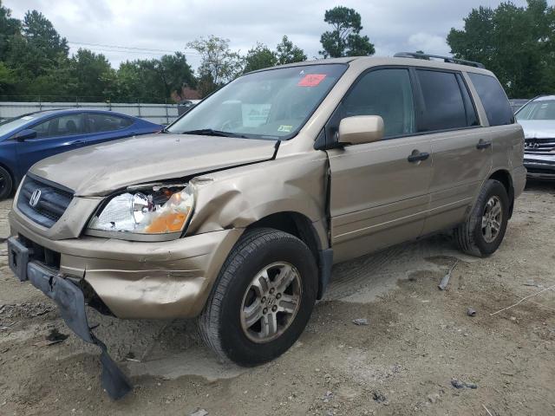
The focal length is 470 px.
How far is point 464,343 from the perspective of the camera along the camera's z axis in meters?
3.04

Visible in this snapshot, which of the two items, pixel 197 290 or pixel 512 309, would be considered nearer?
pixel 197 290

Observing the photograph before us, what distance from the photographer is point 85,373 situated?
2.70m

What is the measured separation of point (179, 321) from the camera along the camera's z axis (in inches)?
130

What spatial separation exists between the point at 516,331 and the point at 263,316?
5.92 feet

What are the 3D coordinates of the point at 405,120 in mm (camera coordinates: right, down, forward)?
(984, -677, 3629)

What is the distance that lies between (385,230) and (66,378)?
2275 millimetres

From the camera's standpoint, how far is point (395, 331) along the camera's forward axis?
3.19 m

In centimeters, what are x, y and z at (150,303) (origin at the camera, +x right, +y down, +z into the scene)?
(-61, 46, 228)

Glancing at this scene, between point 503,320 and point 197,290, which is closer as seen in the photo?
point 197,290

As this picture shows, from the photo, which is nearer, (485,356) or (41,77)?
(485,356)

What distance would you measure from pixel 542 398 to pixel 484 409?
0.36 metres

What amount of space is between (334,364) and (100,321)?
165 centimetres

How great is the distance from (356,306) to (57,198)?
221 cm

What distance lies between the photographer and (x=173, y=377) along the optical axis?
8.78 feet

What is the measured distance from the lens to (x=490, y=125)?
177 inches

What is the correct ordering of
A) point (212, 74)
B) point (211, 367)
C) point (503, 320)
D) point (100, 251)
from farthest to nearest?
point (212, 74), point (503, 320), point (211, 367), point (100, 251)

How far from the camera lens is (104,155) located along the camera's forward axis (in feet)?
9.06

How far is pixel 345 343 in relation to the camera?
3.02m

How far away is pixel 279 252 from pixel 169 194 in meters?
0.69

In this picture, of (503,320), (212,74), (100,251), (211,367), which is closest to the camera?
(100,251)

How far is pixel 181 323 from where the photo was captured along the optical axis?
3.27m

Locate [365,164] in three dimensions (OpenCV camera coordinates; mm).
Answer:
(588, -292, 3150)
